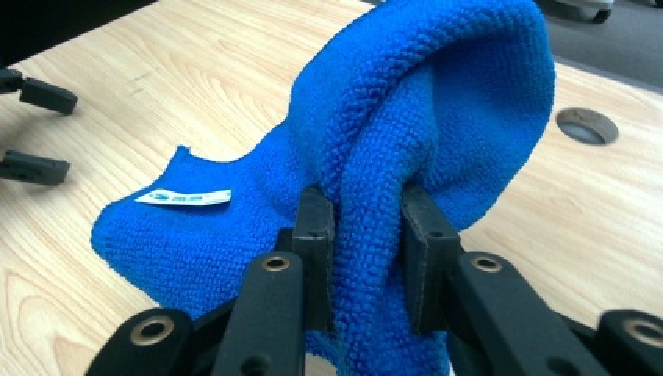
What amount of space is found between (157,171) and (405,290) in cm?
26.5

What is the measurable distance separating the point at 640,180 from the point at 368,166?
0.958 ft

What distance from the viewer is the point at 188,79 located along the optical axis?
36.7 centimetres

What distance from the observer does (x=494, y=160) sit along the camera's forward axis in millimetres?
114

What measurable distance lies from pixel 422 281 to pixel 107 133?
344 millimetres

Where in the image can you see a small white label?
(186,198)

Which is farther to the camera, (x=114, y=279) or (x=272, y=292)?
(x=114, y=279)

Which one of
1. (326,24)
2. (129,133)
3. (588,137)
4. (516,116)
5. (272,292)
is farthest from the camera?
(326,24)

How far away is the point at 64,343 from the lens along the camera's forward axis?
205mm

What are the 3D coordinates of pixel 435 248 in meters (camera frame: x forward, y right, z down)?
(0.072, 0.022, 0.013)

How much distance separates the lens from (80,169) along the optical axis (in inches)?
11.51

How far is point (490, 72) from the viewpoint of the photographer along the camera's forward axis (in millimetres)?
97

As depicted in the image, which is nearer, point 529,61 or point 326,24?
point 529,61

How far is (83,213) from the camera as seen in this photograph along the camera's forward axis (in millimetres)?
264

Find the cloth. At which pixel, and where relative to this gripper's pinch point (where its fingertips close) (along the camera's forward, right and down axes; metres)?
(422, 118), offset (-0.026, 0.015, -0.024)

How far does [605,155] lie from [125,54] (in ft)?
1.662

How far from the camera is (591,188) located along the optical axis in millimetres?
260

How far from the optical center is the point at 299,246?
0.073 metres

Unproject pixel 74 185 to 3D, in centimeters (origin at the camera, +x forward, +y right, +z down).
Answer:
(28.2, -21.5, -0.2)
